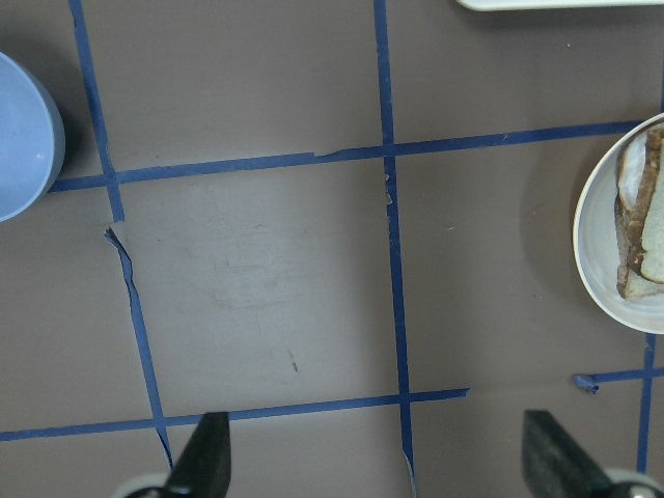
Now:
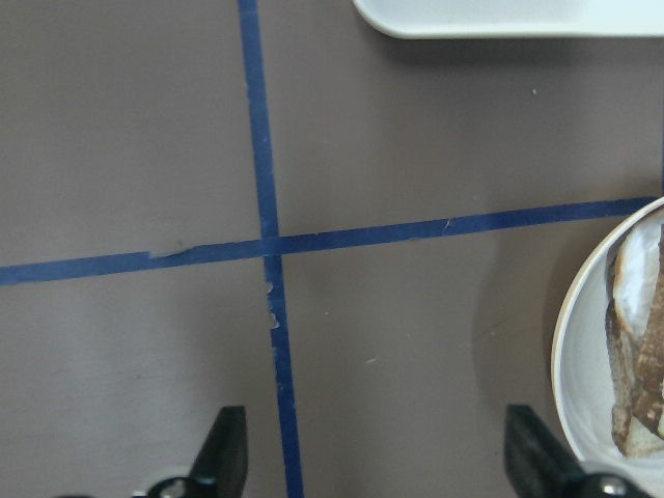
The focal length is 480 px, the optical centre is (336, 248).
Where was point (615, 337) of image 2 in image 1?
[620, 216]
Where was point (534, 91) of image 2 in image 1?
[568, 45]
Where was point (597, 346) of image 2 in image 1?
[606, 221]
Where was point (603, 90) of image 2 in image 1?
[618, 44]
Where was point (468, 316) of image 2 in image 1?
[517, 200]
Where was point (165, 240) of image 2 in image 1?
[324, 145]
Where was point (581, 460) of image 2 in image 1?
[591, 296]
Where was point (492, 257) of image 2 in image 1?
[535, 160]
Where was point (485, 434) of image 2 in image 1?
[525, 282]
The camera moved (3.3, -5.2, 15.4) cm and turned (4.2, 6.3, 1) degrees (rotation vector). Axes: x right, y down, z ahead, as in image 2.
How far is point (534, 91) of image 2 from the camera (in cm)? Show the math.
Match in image 1: (568, 45)
Lens distortion: small
With the camera's turn undone = (568, 45) rotated by (-4.2, -6.3, -1) degrees = (498, 90)
Parallax in x = 498 - 534 = -36 px
Pixels from centre = 498 - 336 = 162 px
Depth = (focal length × move right - pixels from centre × move ahead) / parallax = (480 × 3.3 - 162 × 15.4) / (-36) = (1584 - 2494.8) / (-36) = -910.8 / (-36) = 25.3 cm
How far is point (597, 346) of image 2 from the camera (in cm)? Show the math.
Match in image 1: (606, 221)
Lens distortion: small
With the camera's turn undone = (606, 221) rotated by (-4.2, -6.3, -1) degrees = (540, 253)
Parallax in y = 253 - 346 = -93 px
Pixels from centre = 253 - 248 = 5 px
Depth = (focal length × move down - pixels from centre × move ahead) / parallax = (480 × (-5.2) - 5 × 15.4) / (-93) = (-2496 - 77) / (-93) = -2573 / (-93) = 27.7 cm
